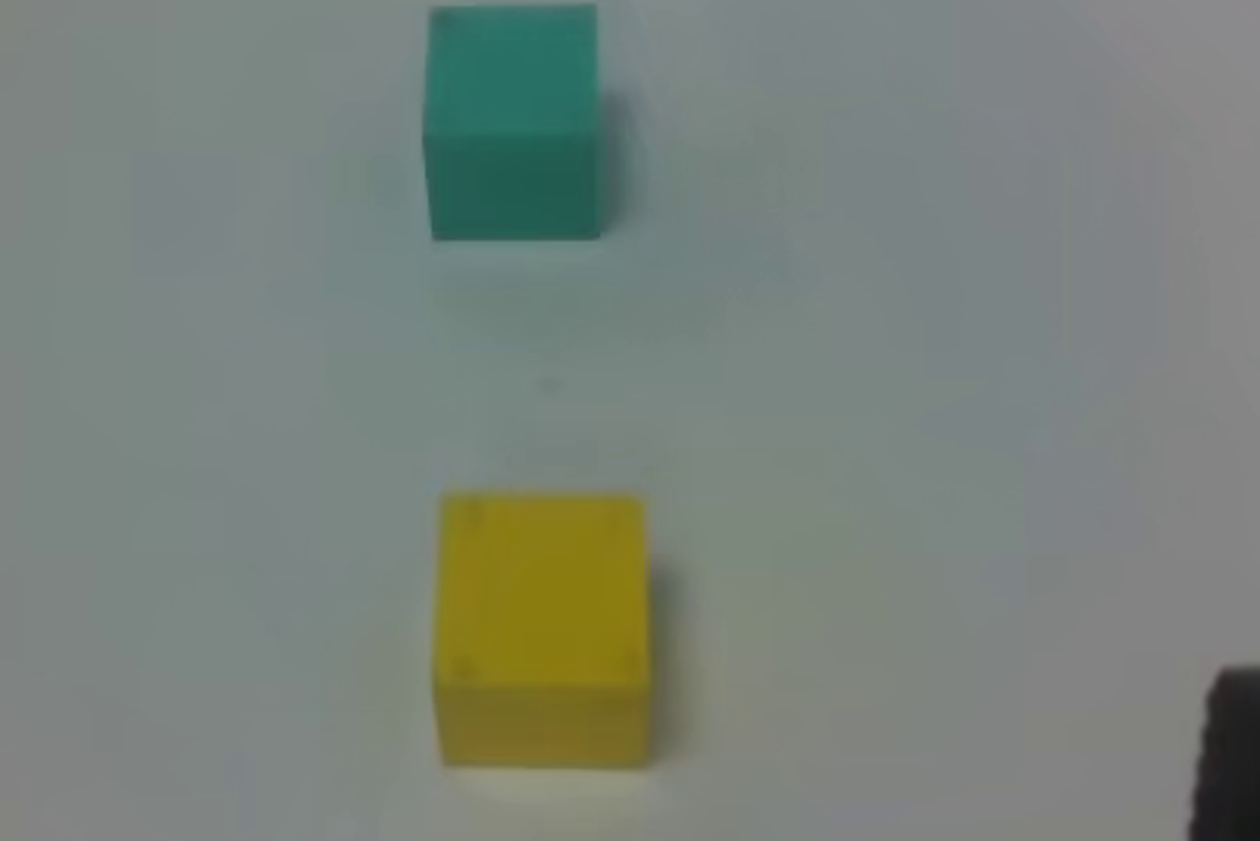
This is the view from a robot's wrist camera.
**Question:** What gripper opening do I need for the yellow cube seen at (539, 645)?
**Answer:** about 3.8 centimetres

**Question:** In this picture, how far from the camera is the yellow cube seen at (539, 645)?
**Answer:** about 33.6 centimetres

